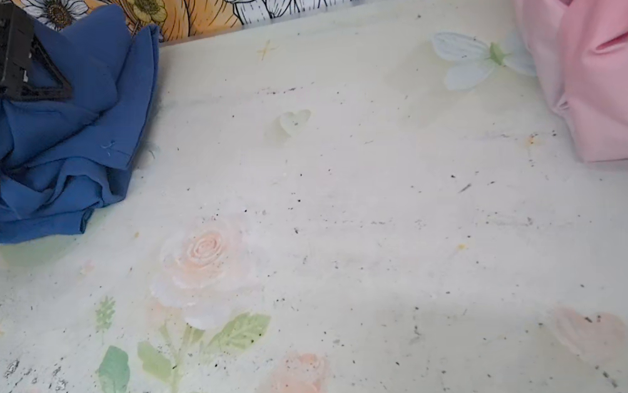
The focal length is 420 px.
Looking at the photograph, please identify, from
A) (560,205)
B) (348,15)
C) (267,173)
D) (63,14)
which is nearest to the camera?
(560,205)

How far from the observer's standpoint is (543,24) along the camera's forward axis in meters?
0.32

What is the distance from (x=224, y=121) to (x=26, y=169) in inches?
8.62

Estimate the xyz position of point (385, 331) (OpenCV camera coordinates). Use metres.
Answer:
(0.048, 0.089, 0.294)

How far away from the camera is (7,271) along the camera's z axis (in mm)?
425

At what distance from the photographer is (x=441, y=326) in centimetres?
28.9

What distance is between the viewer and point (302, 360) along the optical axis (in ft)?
0.96

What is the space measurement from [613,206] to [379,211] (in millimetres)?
149

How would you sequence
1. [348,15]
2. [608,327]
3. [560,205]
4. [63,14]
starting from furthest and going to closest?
[63,14], [348,15], [560,205], [608,327]

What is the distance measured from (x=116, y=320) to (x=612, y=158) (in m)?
0.39

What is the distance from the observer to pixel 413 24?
49.1 cm

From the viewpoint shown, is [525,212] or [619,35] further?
[525,212]

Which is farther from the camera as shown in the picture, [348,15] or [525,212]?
[348,15]

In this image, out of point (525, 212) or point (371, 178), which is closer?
point (525, 212)

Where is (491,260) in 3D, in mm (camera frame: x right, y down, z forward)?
(119, 44, 311)

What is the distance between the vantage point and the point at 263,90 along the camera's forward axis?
494mm

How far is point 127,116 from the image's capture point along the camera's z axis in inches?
18.72

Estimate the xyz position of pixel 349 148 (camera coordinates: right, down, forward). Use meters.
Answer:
(0.029, -0.038, 0.407)

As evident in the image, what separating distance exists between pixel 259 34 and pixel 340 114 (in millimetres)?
200

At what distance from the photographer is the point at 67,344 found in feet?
1.14

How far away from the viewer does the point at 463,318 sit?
0.29m

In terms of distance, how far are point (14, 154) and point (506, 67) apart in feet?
1.55

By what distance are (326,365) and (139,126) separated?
0.34 meters
